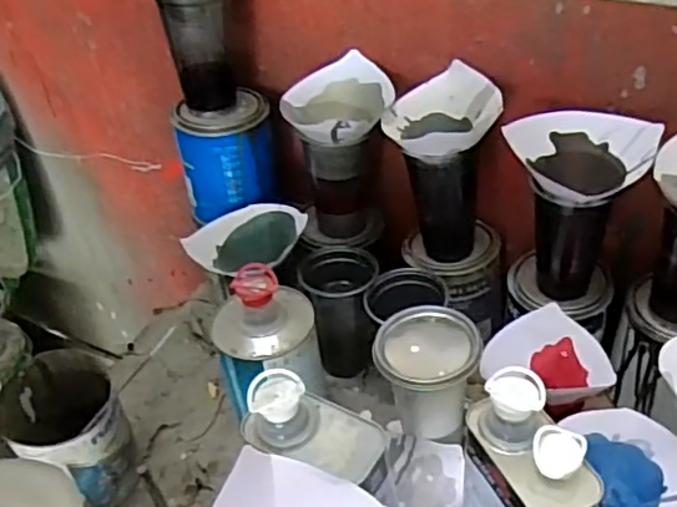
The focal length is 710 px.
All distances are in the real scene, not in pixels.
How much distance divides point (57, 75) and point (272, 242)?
1.387 ft

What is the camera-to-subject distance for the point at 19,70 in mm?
1030

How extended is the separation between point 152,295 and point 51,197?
22.3 cm

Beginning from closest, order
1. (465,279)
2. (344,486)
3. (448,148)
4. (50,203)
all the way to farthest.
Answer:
(344,486)
(448,148)
(465,279)
(50,203)

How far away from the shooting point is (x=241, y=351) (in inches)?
26.29

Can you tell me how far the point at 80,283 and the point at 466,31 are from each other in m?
0.911

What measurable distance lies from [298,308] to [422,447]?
0.592ft

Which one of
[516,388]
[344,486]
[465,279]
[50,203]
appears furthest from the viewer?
[50,203]

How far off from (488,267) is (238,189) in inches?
11.49

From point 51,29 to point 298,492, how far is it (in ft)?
2.447

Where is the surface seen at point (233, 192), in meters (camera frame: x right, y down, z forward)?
(-0.117, -0.068, 0.813)

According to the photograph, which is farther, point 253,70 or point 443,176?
point 253,70

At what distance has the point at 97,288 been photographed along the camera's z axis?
1322 millimetres

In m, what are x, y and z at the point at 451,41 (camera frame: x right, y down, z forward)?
(0.112, -0.207, 0.706)

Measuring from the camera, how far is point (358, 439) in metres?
0.545

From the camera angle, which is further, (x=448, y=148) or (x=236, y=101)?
(x=236, y=101)

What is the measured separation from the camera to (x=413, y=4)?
70.1 cm

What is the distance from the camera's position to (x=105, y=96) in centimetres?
96.1

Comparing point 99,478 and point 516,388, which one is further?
point 99,478

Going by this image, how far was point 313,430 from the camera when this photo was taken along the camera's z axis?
56.5 centimetres

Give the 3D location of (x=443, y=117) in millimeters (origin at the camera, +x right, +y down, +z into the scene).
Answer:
(108, -138, 729)

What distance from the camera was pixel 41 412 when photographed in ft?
2.339

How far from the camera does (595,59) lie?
649mm
